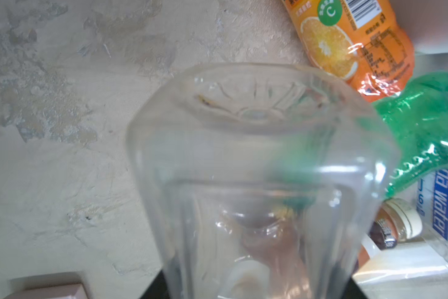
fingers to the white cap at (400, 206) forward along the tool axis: 8 cm.
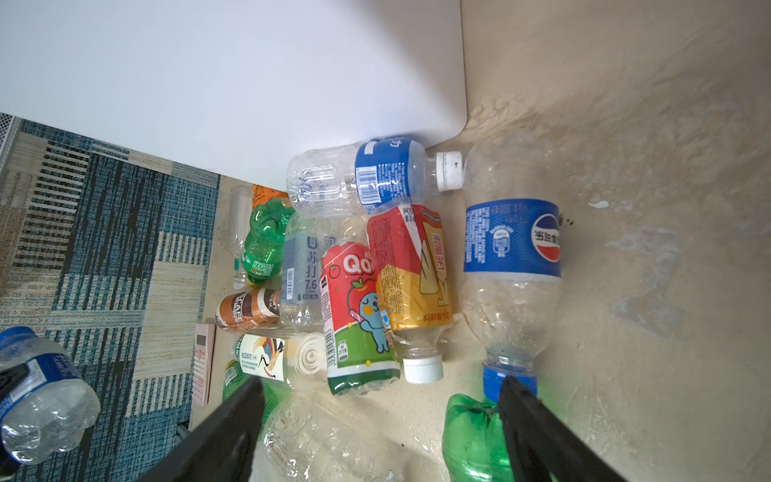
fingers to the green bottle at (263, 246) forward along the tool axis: 26 cm.
